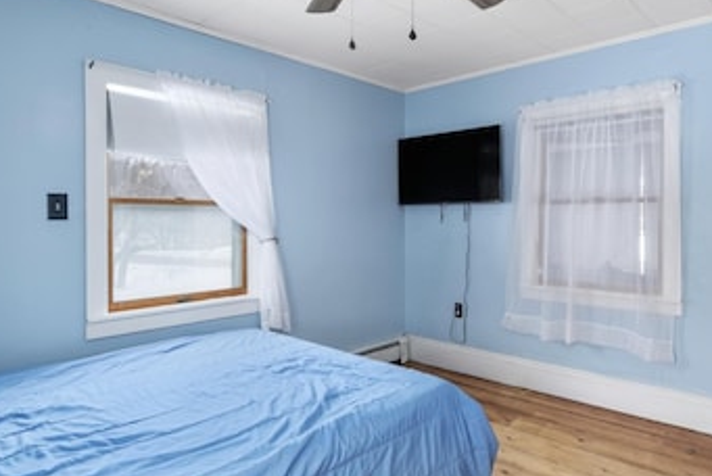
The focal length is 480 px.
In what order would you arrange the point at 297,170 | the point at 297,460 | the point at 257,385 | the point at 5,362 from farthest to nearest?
the point at 297,170 > the point at 5,362 > the point at 257,385 > the point at 297,460

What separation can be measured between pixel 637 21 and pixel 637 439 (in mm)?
2495

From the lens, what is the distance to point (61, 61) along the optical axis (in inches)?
103

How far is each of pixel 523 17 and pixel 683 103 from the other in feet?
3.70

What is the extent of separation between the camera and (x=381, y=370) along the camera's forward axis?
7.07 feet

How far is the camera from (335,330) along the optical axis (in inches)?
152

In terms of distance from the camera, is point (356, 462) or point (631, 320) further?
point (631, 320)

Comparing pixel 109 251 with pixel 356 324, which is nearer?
pixel 109 251

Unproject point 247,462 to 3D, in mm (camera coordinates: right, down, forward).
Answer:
(-301, 655, 1461)

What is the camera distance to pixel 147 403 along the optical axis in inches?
76.7

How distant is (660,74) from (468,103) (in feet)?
4.69

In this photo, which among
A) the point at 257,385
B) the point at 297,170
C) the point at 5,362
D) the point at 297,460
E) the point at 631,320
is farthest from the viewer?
the point at 297,170

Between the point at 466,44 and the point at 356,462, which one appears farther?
the point at 466,44

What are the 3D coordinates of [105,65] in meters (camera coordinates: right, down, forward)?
(-1.31, -0.92, 2.73)

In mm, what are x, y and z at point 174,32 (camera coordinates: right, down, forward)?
(-1052, -1231, 3000)

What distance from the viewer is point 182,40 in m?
3.03

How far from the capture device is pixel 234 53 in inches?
128

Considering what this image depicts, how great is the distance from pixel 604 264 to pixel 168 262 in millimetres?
2804

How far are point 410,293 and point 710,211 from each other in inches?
95.5

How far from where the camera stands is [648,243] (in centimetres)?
287

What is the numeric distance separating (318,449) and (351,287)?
242 cm

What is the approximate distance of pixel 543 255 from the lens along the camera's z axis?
11.1 feet

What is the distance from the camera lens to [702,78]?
2671mm
